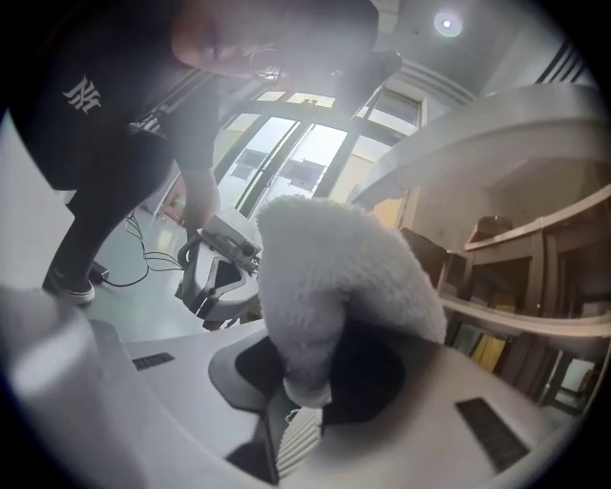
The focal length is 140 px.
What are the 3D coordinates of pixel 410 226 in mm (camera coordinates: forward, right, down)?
(1327, 1070, -184)

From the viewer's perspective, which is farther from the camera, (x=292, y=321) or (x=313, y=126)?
(x=313, y=126)

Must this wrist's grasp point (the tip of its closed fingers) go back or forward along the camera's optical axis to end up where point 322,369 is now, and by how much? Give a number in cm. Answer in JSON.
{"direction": "back", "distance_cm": 3.9}

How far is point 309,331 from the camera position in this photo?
66 millimetres

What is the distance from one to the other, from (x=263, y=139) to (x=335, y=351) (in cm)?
274.7

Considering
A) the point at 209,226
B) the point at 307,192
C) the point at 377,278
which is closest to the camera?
the point at 377,278

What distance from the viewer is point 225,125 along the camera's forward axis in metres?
2.218

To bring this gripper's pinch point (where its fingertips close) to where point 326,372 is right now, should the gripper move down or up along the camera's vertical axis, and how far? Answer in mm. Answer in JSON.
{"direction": "down", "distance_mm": 21}

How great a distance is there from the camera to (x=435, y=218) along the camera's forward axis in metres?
1.290

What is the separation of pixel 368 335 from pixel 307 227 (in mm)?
64

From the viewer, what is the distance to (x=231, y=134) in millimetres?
2132

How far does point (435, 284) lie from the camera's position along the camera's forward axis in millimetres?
525

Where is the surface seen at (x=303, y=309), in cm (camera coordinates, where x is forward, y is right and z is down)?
(6.7, -0.3, 3.2)

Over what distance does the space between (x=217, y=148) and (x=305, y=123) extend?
5.303 ft

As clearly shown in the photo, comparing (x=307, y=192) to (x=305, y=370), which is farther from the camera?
(x=307, y=192)

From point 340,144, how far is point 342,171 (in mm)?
518

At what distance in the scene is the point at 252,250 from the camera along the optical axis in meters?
0.208

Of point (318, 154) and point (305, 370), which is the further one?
point (318, 154)

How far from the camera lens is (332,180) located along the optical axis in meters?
1.754

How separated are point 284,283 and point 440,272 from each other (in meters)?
0.798

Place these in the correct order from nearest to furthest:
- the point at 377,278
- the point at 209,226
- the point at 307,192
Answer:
the point at 377,278
the point at 209,226
the point at 307,192

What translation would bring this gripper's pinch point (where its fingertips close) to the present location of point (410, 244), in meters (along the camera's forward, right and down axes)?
(0.453, 0.457, -0.050)

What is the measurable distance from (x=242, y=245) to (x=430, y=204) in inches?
74.81

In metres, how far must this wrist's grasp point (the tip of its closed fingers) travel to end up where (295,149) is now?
2.347

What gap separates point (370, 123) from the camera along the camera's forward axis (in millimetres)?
1897

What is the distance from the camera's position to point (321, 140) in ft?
6.310

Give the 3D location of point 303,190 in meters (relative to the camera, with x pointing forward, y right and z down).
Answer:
(1.784, -0.071, -0.689)
